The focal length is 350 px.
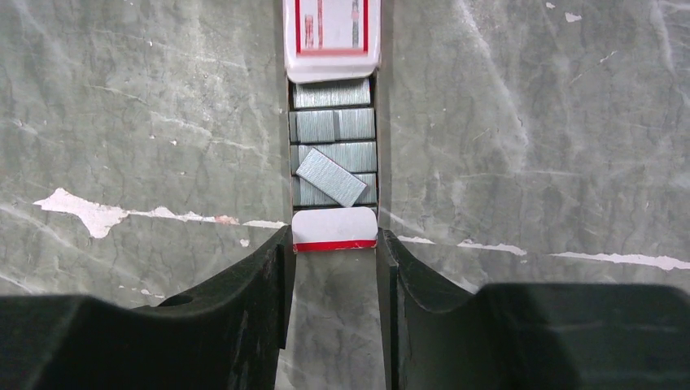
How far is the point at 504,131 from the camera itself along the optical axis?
15.1cm

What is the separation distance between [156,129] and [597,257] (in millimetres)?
201

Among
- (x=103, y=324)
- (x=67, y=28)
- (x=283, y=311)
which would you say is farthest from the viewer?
(x=67, y=28)

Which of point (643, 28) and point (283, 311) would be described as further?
point (643, 28)

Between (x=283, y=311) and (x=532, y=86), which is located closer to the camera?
(x=283, y=311)

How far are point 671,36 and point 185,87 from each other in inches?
8.11

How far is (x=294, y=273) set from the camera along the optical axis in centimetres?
14.2

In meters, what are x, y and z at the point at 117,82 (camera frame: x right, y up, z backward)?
(-0.099, 0.047, -0.147)

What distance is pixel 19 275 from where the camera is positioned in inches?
6.09

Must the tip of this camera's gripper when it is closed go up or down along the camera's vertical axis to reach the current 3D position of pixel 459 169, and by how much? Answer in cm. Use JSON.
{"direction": "up", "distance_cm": 2.9}

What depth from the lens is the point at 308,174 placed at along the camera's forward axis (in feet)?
0.455

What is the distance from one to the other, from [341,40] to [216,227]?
93 mm

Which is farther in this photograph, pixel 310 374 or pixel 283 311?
pixel 310 374

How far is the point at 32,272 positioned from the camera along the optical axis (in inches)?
6.09

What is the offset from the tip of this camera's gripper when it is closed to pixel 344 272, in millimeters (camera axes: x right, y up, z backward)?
(3, -16, -7)

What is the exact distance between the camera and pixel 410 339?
6.5 centimetres

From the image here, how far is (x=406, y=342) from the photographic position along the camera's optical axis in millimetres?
69

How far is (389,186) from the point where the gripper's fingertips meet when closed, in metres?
0.031

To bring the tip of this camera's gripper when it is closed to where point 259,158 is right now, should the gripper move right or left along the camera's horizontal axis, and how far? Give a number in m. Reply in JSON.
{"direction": "left", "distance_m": 0.033}

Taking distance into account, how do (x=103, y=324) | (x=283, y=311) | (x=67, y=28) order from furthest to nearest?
1. (x=67, y=28)
2. (x=283, y=311)
3. (x=103, y=324)

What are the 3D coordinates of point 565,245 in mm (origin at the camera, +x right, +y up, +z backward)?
(95, -23, -155)

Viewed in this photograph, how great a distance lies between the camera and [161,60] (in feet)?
0.482

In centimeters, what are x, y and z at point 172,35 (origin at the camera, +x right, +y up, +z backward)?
(-7.5, 6.6, -14.6)

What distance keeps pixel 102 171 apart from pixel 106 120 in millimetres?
22

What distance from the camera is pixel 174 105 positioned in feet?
0.487

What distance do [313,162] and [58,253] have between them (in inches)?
4.78

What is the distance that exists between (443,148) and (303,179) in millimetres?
61
